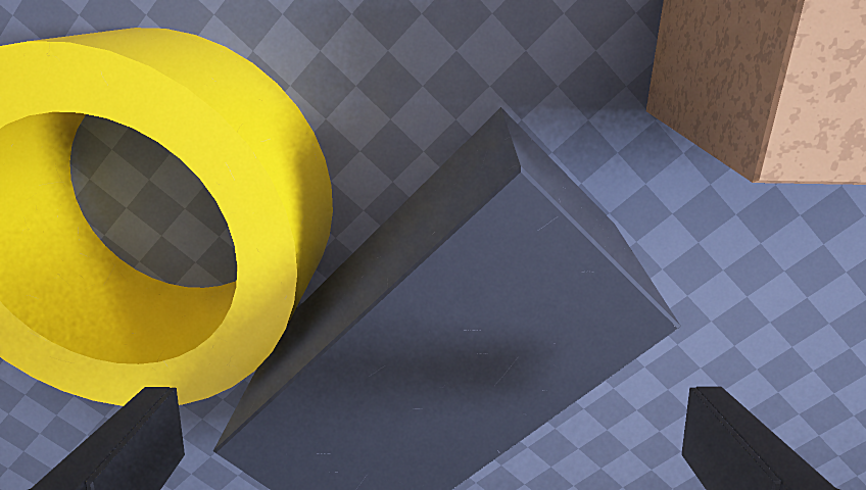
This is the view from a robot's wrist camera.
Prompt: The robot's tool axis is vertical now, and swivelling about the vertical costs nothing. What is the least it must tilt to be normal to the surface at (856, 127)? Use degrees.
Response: 0

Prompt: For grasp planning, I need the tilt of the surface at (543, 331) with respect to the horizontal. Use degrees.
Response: 0

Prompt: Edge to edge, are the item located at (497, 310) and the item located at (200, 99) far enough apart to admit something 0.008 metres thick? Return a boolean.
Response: False

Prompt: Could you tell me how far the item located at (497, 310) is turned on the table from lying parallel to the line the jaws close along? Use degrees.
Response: 46

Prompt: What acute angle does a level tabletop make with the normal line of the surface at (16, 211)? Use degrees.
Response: 0

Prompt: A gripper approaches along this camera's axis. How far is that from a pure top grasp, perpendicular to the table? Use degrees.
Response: 25

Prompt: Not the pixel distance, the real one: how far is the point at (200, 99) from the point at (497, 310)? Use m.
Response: 0.088

